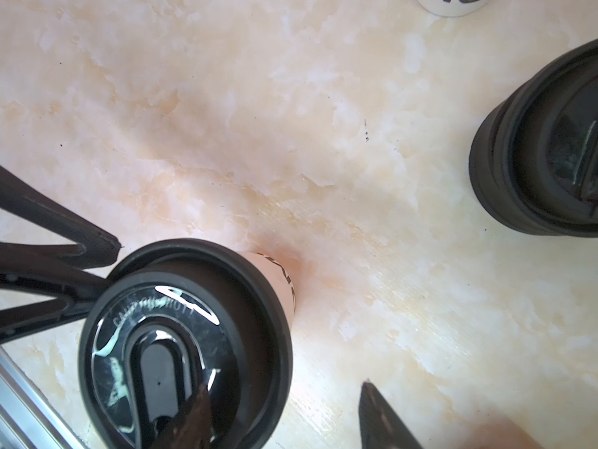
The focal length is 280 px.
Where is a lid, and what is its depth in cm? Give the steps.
Position in the image: (183, 320)
Opposite edges: (79, 350), (292, 362)
Apparent span = sqrt((292 - 79)^2 + (362 - 350)^2) = 213 px
Real span ≈ 8.1 cm
Depth = focal length * real span / apparent span = 280 * 8.1 / 213 = 10.6 cm
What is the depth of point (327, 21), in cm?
20.6
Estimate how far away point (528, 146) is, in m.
0.140
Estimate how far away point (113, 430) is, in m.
0.105
